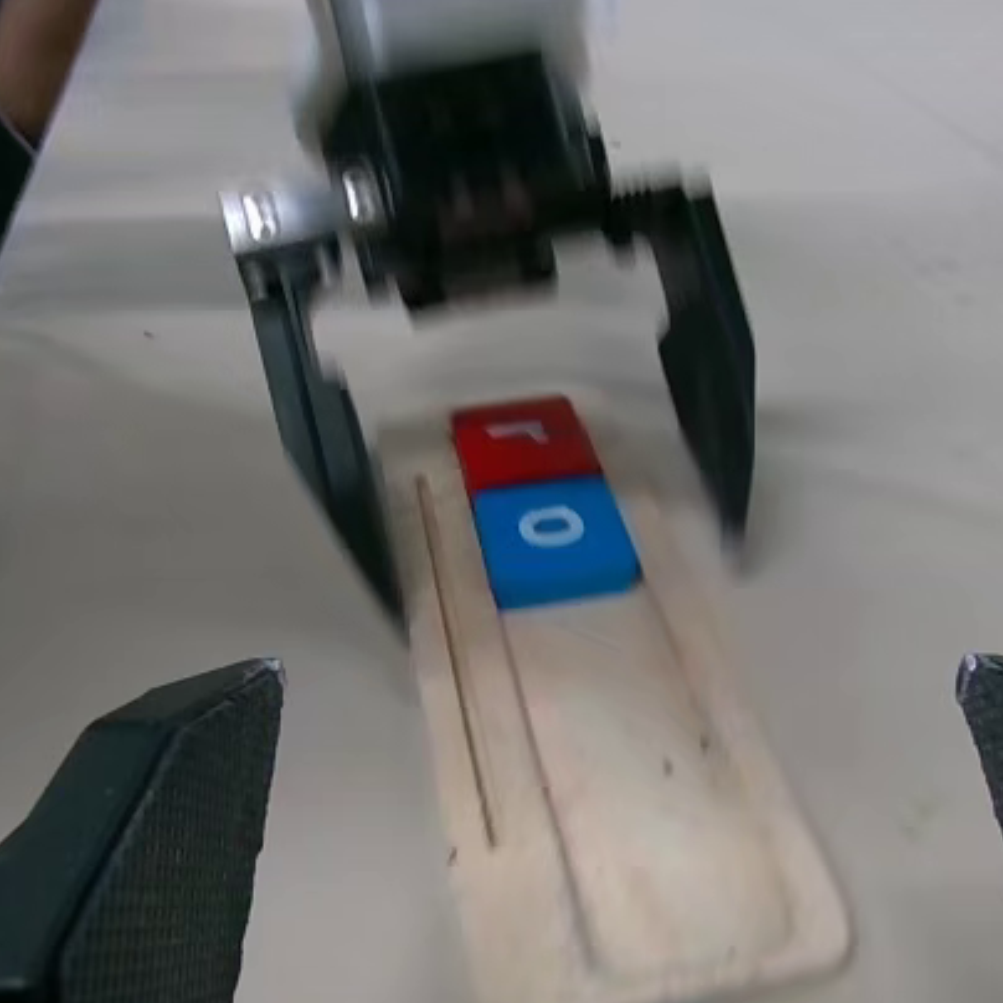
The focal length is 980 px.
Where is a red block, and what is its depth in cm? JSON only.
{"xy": [510, 440], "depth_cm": 23.1}
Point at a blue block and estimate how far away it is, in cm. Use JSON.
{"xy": [554, 539], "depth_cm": 20.6}
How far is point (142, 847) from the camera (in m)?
0.066
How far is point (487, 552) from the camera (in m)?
0.204
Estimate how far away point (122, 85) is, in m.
0.446
